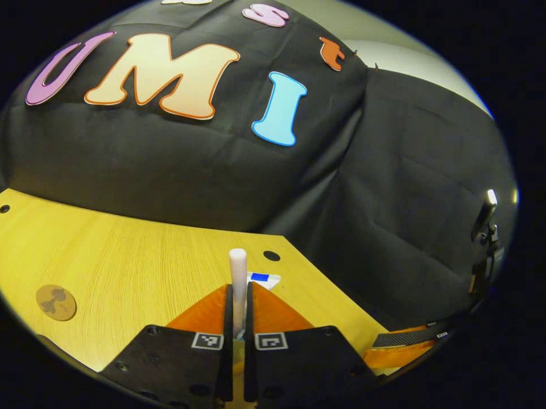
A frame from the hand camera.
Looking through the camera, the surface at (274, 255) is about 55.1 centimeters away.
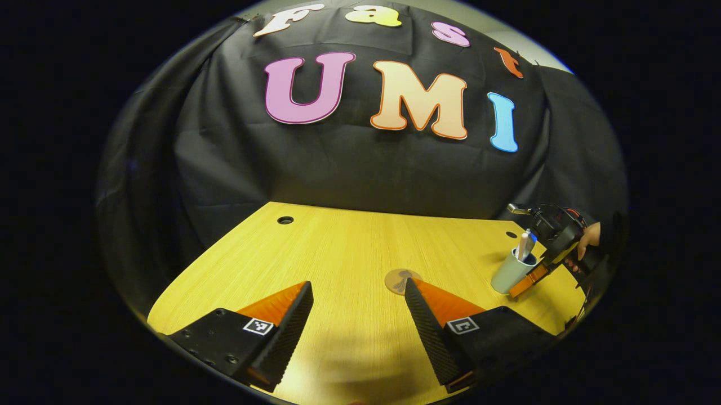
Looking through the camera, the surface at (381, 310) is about 27.3 centimeters away.
